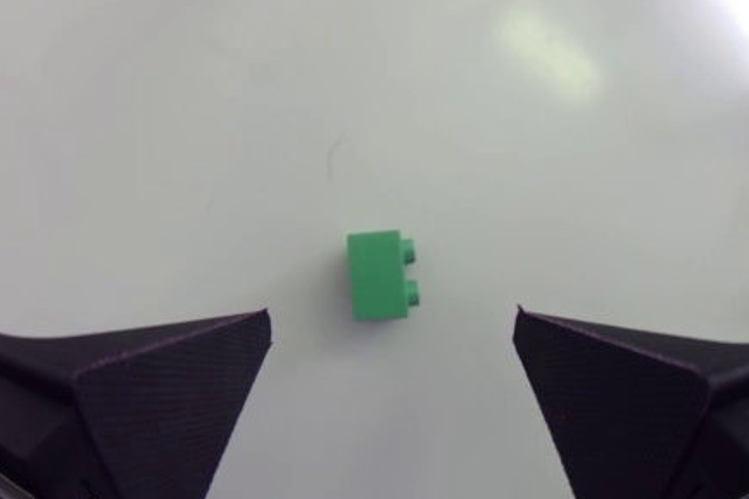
How wide should I open the fingers to get around the green brick? (in centimeters) No need to be exact. -> around 2 cm
How long is the green brick physically? (in centimeters) No need to be exact. -> around 3 cm
